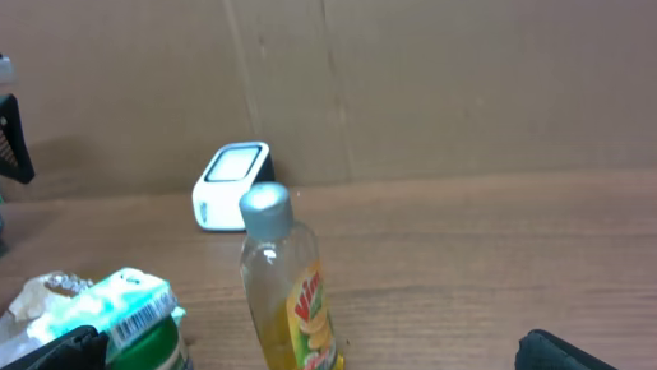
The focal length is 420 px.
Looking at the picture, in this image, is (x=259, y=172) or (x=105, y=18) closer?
(x=259, y=172)

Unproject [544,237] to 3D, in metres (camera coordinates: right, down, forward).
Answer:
(0.226, 0.056, 0.434)

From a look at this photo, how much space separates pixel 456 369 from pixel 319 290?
0.12m

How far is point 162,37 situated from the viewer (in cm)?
63.9

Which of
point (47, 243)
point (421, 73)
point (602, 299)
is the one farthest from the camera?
point (47, 243)

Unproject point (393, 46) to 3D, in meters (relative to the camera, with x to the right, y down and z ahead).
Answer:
(0.087, -0.184, 0.559)

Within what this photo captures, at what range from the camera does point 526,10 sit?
50.4 centimetres

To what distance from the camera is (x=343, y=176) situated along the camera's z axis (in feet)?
2.15

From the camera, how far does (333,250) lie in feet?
1.58

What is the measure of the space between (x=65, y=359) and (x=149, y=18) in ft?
2.17

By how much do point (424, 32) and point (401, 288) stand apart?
33.5 cm

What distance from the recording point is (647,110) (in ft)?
1.68

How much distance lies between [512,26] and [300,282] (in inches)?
17.18

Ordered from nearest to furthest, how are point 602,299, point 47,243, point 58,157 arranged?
point 602,299, point 47,243, point 58,157

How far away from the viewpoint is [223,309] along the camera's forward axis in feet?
1.36

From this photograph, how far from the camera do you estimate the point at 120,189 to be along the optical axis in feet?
2.59

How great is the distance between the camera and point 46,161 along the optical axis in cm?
81.2

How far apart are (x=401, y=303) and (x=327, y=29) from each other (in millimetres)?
380

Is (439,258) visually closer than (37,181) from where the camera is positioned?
Yes

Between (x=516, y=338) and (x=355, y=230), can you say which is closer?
(x=516, y=338)

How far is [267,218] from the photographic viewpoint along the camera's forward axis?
242 millimetres

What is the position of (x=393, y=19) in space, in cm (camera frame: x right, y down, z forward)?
(8.4, -21.5, 54.5)

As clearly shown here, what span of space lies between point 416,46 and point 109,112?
0.54 meters
